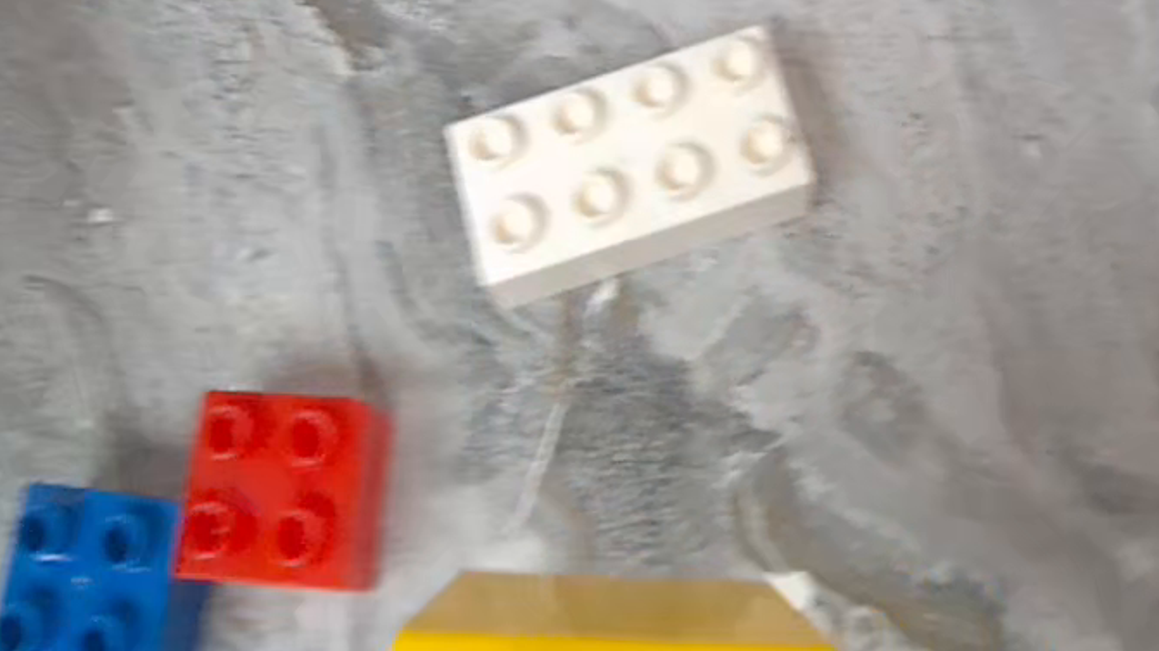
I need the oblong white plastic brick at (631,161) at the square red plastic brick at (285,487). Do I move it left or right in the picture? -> Left.
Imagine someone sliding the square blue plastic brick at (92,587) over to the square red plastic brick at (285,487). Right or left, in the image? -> Right.
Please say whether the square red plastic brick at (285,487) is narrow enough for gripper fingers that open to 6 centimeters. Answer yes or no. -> Yes.
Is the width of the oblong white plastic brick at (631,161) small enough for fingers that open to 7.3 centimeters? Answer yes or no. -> Yes.
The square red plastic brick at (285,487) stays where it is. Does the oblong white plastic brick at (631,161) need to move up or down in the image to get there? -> Down.
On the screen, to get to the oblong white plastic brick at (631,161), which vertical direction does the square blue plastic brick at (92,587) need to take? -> Up.
